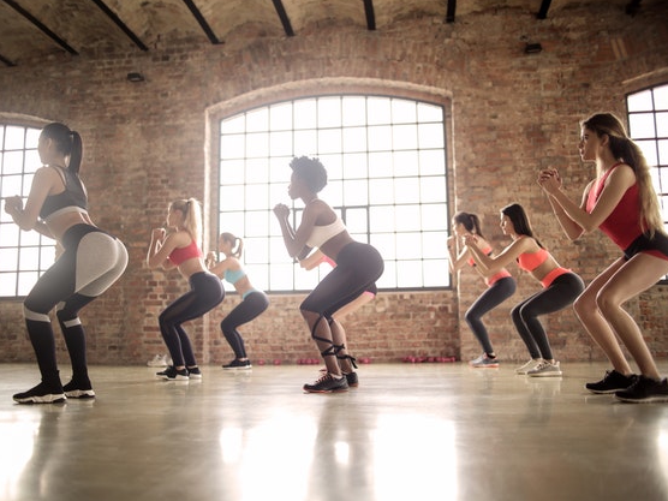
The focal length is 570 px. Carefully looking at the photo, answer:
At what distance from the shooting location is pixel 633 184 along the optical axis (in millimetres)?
2936

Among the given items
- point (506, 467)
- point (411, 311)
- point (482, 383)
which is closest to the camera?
point (506, 467)

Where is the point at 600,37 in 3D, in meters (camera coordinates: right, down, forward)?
(3.55, -2.84, 7.70)

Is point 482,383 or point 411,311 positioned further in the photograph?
point 411,311

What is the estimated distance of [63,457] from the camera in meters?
1.61

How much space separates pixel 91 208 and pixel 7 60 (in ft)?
9.00

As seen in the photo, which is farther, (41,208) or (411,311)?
(411,311)

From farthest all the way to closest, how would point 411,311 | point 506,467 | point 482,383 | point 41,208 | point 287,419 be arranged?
point 411,311 > point 482,383 > point 41,208 > point 287,419 > point 506,467

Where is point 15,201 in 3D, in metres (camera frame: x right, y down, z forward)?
(-1.75, -0.27, 3.09)

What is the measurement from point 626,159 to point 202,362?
6.09 m

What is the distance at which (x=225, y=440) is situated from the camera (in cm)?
185

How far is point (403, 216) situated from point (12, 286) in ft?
19.8

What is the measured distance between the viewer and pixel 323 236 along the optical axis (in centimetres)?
360

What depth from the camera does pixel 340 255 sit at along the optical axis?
3.56m

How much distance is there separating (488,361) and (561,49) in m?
4.41

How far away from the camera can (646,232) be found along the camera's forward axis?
2880 millimetres

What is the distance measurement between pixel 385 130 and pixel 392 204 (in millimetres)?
1109

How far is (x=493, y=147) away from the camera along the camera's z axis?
766cm

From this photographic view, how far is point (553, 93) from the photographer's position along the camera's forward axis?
7673 mm

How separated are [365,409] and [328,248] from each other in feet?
4.06

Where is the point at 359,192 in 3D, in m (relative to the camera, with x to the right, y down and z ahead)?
(0.37, -0.82, 8.16)

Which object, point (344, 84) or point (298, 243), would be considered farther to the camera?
point (344, 84)

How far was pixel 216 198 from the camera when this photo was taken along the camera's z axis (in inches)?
331
